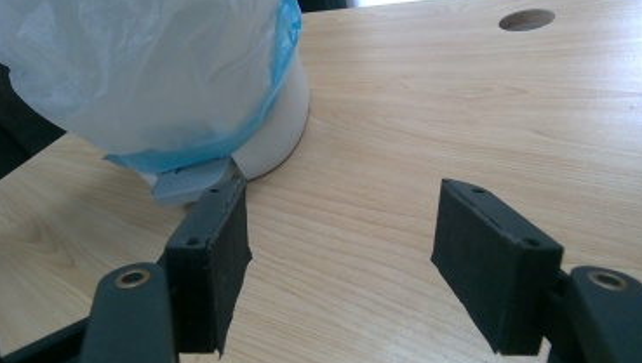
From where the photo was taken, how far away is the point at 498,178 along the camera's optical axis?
24.7 centimetres

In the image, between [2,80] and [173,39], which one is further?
[2,80]

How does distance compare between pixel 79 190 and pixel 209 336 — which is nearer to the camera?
pixel 209 336

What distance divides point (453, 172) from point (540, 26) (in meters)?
0.217

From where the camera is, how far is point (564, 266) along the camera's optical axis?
0.192 meters

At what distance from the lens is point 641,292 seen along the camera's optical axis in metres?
0.065

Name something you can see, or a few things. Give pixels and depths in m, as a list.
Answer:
- pale plastic bag [157, 56]: 0.214 m

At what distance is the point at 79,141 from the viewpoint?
514 mm

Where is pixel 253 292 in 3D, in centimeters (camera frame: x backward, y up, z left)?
(-23.5, -7.0, 4.3)

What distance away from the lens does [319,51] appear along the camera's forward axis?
0.491 m

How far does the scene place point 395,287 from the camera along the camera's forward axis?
0.690 ft

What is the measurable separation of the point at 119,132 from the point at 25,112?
1154mm

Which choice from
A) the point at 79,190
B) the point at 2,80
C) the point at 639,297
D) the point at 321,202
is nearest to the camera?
the point at 639,297

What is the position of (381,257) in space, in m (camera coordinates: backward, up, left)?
(-0.228, -0.046, -0.036)

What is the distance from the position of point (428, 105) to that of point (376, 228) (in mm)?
140

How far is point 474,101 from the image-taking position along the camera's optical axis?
0.314 metres

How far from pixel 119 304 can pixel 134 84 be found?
0.638 ft

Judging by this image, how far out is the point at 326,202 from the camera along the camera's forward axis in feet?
0.910
